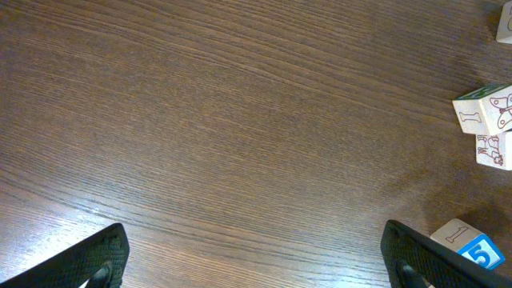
Distance from the claw tips to the small wooden block located at x=482, y=107 is estimated at 208 millimeters.
